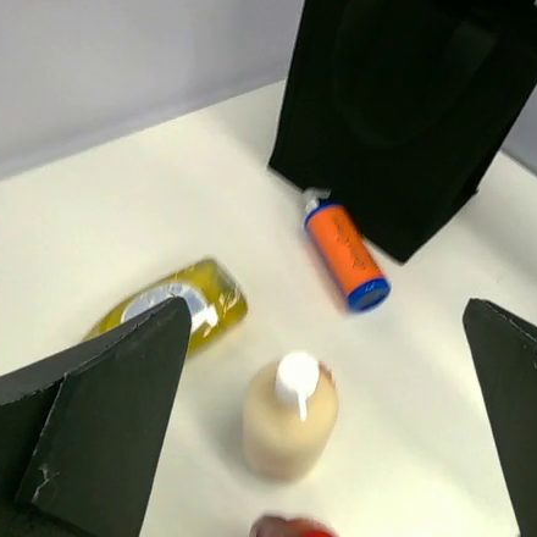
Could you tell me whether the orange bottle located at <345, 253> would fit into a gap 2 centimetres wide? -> no
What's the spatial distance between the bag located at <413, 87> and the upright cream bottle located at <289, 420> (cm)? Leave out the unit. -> 34.7
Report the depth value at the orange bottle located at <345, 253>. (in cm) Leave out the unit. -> 55.8
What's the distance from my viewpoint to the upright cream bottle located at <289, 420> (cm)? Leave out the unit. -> 35.5
